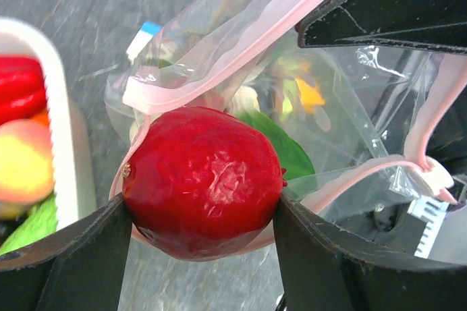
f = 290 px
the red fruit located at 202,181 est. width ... 6.3cm
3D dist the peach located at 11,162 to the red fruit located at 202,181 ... 21.7cm
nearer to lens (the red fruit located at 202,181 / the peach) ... the red fruit
